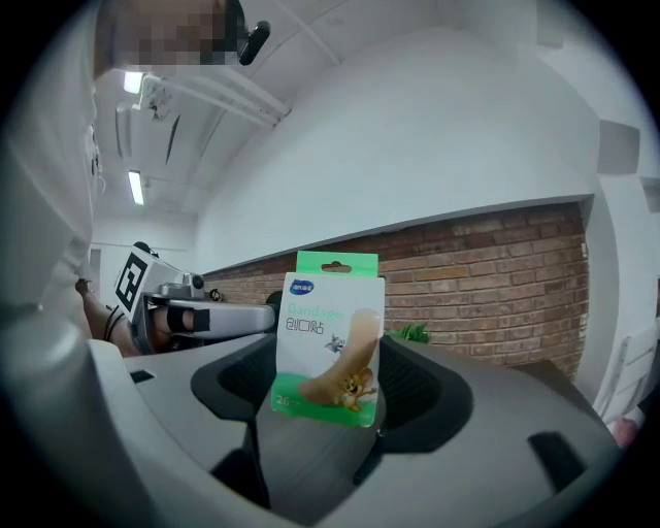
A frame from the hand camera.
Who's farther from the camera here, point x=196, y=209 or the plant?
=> Point x=196, y=209 is further away.
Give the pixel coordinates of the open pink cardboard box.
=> I can't see the open pink cardboard box here.
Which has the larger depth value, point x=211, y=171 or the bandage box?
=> I think point x=211, y=171.
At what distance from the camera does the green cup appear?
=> I can't find the green cup in this picture.
